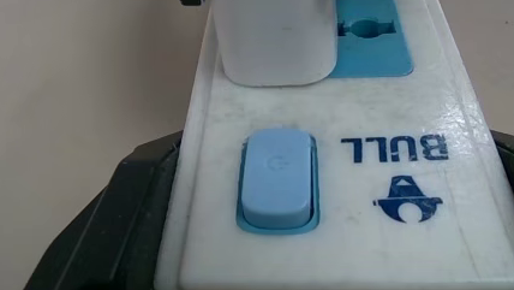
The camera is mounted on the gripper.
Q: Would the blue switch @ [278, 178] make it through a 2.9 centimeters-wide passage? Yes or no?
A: yes
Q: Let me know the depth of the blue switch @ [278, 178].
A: 7.6 centimeters
